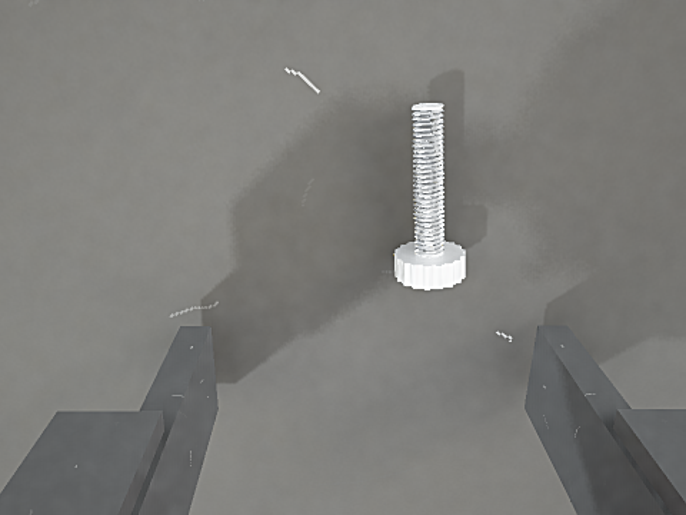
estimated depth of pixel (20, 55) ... 0.11 metres
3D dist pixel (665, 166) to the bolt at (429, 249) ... 0.05 metres
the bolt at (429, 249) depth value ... 0.11 metres
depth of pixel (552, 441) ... 0.12 metres
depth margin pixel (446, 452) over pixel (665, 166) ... 0.03 metres
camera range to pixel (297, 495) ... 0.15 metres
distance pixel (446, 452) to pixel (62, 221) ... 0.11 metres
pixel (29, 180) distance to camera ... 0.12 metres
